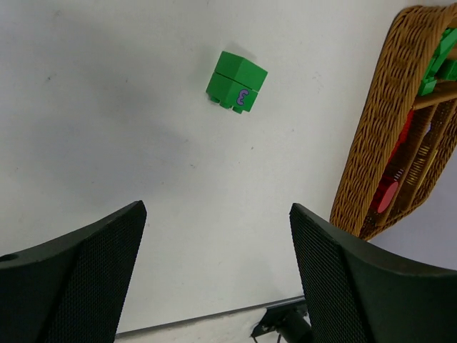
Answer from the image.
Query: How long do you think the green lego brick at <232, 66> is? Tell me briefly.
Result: I'd say 43 millimetres.
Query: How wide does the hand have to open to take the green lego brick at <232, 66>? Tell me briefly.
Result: About 19 millimetres, judging by the image.
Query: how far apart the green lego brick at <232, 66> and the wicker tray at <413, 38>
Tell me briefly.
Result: They're about 261 millimetres apart.
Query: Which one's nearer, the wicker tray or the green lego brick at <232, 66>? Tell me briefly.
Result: The green lego brick, by the look of it.
